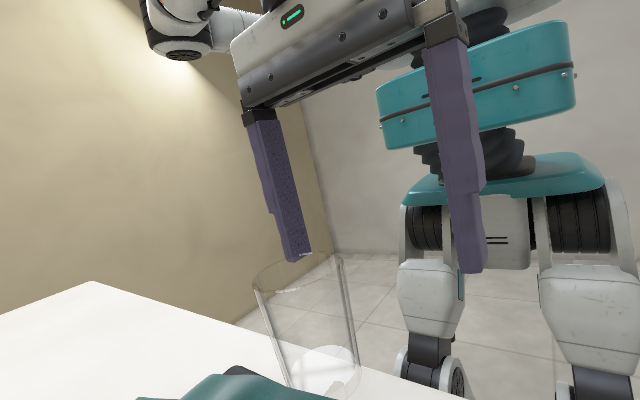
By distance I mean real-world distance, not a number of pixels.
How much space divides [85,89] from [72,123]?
0.184 meters

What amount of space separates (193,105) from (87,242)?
37.63 inches

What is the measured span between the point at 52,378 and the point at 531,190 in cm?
67.9

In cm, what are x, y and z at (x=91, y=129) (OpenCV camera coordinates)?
(-109.6, -33.8, 136.1)

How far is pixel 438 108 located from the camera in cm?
14.2

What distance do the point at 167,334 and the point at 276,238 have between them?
187.6 centimetres

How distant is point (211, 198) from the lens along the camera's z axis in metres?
1.807

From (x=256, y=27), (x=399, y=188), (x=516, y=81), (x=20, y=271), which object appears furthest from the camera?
(x=399, y=188)

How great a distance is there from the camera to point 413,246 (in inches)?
27.11

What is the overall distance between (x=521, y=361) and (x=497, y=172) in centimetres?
95.3

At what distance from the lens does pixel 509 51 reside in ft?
1.207

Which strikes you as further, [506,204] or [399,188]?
[399,188]

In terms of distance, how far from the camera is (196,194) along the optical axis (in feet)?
5.685

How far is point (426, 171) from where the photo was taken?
2052 millimetres

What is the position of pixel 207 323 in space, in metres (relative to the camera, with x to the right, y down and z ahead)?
(-0.132, 0.145, 0.333)

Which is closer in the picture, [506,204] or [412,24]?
[412,24]

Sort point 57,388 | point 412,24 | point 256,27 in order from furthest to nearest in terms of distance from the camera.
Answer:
point 57,388, point 256,27, point 412,24

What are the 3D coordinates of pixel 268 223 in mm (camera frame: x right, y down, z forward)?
(-389, 178, 2146)

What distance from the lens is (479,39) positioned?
1.378 ft

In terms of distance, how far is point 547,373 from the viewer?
990mm

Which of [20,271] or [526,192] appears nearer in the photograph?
[526,192]

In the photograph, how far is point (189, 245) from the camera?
65.75 inches

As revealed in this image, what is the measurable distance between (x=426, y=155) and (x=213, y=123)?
64.36 inches
